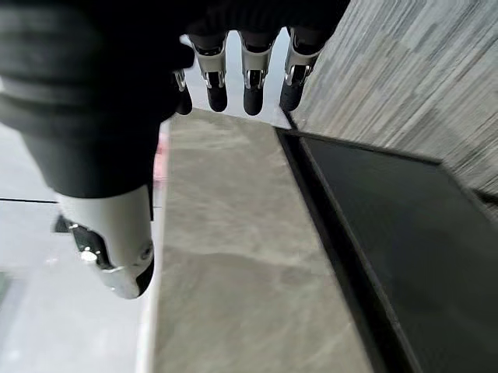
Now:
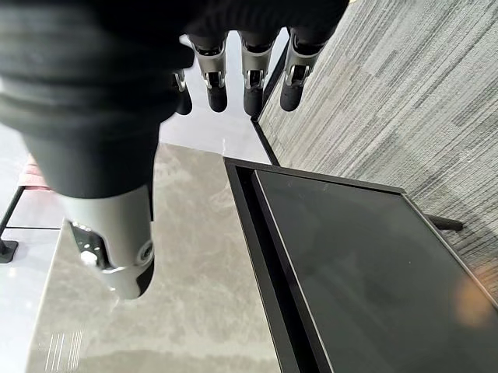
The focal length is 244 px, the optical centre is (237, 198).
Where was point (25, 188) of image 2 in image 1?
hidden
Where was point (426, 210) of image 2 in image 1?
[466, 185]
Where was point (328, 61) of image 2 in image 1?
[363, 39]
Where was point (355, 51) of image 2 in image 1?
[393, 26]
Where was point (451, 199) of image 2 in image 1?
[492, 173]
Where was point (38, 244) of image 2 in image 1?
hidden
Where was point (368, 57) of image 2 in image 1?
[406, 30]
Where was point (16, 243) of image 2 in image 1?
hidden
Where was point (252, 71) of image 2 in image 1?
on the gripper
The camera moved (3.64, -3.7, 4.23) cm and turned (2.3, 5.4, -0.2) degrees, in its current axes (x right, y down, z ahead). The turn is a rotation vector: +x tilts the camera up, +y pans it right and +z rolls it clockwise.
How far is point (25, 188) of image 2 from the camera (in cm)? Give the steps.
Same point in image 1: hidden, so can't triangulate
Estimated depth ≈ 72.7 cm
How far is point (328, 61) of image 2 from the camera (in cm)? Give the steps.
Same point in image 1: (363, 39)
Lens distortion: small
Without the rotation = (363, 39) rotated by (-2.3, -5.4, 0.2) degrees = (333, 59)
Shift in x = 333 - 328 = 5 px, too small to triangulate
Estimated depth ≈ 101.7 cm
